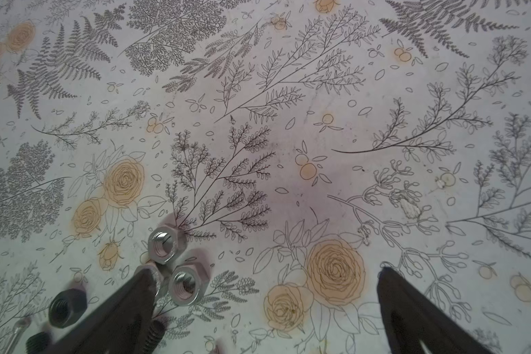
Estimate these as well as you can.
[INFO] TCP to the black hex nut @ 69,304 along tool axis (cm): 4.3
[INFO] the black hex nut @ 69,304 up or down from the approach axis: down
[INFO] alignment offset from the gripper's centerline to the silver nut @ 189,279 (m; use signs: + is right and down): [-0.057, 0.063]
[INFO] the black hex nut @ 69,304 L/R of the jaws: left
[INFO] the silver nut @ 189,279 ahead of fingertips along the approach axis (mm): 48
